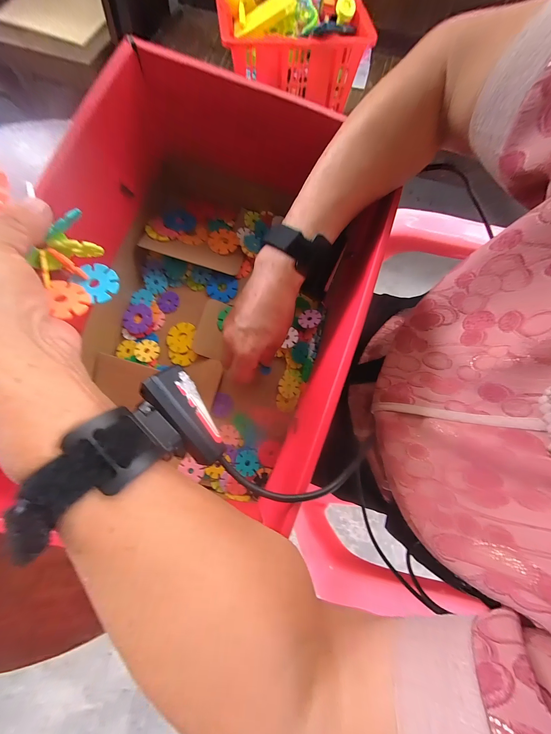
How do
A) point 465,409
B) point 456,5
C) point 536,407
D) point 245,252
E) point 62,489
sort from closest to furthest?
point 62,489 → point 536,407 → point 465,409 → point 245,252 → point 456,5

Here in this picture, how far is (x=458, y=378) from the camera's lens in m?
0.22

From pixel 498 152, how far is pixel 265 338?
0.731ft

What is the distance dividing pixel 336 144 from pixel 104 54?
1031 millimetres

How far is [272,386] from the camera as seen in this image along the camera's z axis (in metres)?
0.35

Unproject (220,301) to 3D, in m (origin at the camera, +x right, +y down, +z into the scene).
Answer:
(-0.077, -0.091, 0.358)

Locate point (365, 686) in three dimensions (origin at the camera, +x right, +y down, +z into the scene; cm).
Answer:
(3.8, 13.7, 11.0)

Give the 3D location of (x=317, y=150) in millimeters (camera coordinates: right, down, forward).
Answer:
(48, -246, 292)

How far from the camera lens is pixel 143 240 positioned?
0.34 metres

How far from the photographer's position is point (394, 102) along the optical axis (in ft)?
0.66

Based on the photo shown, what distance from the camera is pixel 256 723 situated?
101 mm

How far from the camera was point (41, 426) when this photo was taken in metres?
0.11

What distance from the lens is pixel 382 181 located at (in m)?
0.23

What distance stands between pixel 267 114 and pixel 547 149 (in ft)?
0.78

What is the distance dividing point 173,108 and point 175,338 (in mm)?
250

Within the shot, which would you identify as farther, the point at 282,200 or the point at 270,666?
the point at 282,200

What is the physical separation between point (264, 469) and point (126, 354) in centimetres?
24.4

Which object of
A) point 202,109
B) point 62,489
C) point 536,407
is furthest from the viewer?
point 202,109

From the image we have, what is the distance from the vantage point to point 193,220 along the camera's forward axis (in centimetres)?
36.8

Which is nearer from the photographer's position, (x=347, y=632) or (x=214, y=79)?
(x=347, y=632)

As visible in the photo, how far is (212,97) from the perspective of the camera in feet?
0.83

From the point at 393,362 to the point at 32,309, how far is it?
0.916 ft

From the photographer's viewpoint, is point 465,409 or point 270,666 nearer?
point 270,666
